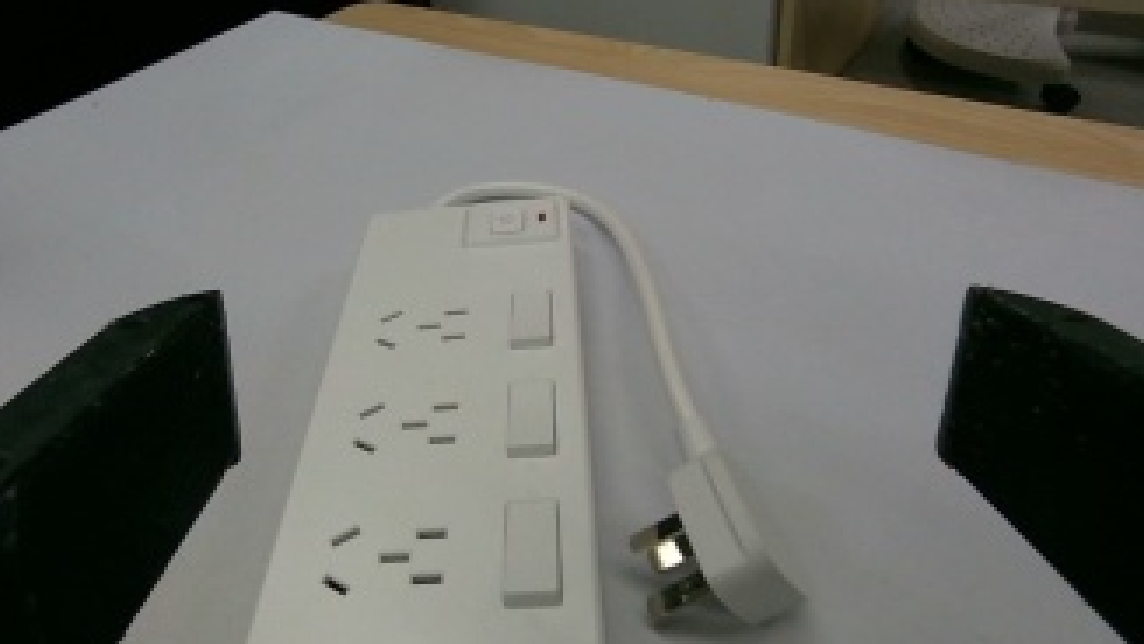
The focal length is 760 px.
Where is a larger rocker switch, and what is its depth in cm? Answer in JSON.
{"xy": [530, 302], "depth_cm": 26.5}
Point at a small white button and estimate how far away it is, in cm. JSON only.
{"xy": [533, 561], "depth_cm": 18.7}
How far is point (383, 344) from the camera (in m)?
0.26
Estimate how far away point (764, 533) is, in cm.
18.2
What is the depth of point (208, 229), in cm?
37.8
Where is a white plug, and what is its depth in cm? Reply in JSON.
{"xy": [708, 537], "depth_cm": 18.1}
